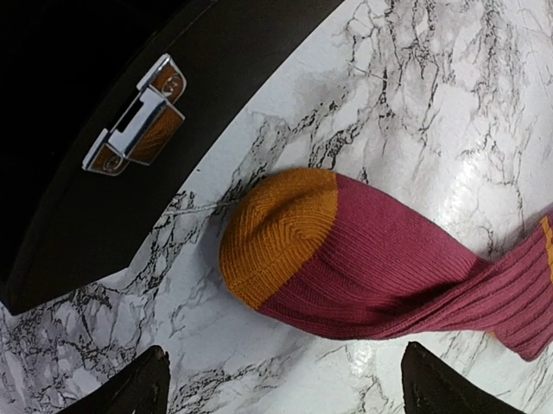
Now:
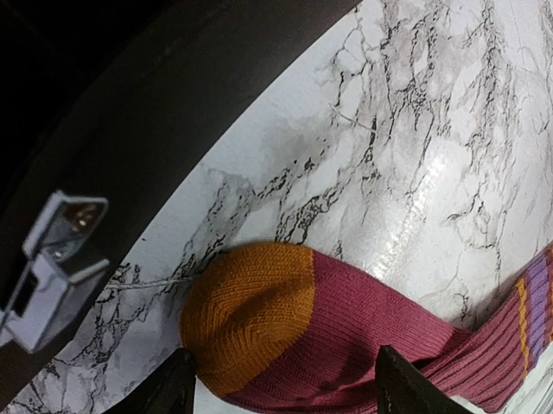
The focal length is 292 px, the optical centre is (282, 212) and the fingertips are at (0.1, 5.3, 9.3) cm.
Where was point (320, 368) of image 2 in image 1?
[348, 267]
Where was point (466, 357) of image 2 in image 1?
[492, 280]
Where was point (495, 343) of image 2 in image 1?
[523, 275]
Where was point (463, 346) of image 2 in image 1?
[488, 270]
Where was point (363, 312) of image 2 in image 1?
[384, 219]
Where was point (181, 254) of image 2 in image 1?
[230, 180]
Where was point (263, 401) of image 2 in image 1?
[297, 306]
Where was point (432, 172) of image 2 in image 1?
[442, 112]
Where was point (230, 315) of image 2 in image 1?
[266, 217]
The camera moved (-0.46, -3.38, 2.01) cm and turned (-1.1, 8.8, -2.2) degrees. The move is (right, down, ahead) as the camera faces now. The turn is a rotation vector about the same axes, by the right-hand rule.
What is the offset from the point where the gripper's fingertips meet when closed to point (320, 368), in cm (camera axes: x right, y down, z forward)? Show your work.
In image 1: (348, 267)
Lens distortion: too large to triangulate
Estimated depth ≈ 9.8 cm
Right of the camera ≈ 1.4 cm
Down from the camera ≈ 5.8 cm
Offset = (right, down, depth) - fingertips = (1.4, 5.8, 9.8) - (0.1, 5.3, 9.3) = (1.3, 0.5, 0.5) cm
Between the fingers? yes
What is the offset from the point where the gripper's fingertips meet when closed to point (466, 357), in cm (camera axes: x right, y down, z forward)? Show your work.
In image 1: (492, 280)
Lens distortion: too large to triangulate
Estimated depth ≈ 11.6 cm
Right of the camera ≈ 9.4 cm
Down from the camera ≈ 7.4 cm
Offset = (right, down, depth) - fingertips = (9.4, 7.4, 11.6) - (0.1, 5.3, 9.3) = (9.3, 2.1, 2.3) cm
Between the fingers? no
